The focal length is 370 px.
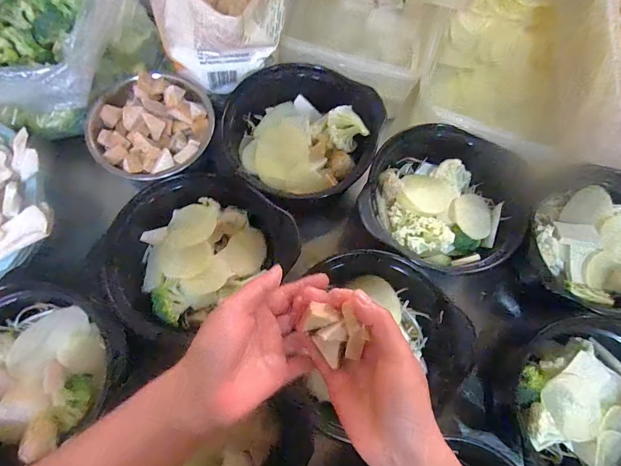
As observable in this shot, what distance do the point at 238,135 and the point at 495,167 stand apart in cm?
32.8

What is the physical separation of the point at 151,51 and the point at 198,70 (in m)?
0.09

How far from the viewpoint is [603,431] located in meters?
0.36

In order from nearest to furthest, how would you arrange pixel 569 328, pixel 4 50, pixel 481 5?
pixel 569 328, pixel 4 50, pixel 481 5

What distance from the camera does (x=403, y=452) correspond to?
0.23 meters

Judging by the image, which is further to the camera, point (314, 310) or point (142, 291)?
point (142, 291)

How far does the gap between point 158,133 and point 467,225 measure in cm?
36.6

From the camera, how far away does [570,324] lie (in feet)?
1.32

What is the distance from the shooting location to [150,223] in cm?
41.0

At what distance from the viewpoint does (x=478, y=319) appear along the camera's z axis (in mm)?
478

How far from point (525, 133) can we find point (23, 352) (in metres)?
0.63

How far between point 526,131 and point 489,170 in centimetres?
8.0

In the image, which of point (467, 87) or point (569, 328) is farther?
point (467, 87)

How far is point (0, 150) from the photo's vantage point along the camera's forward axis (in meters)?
0.38

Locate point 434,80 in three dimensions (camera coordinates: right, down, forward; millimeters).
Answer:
(171, -212, 507)

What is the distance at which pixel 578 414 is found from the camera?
36.4cm

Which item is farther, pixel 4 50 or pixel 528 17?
pixel 528 17

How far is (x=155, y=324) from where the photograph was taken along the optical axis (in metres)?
0.38

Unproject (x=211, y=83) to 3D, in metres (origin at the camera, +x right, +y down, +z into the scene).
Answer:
(-0.114, -0.171, 0.419)

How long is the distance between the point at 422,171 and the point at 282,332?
292mm

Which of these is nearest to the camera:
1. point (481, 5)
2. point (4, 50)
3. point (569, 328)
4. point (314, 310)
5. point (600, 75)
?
point (314, 310)

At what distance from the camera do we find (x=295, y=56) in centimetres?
45.7

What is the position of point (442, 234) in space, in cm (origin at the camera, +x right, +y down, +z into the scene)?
(14.4, 0.2, 40.1)
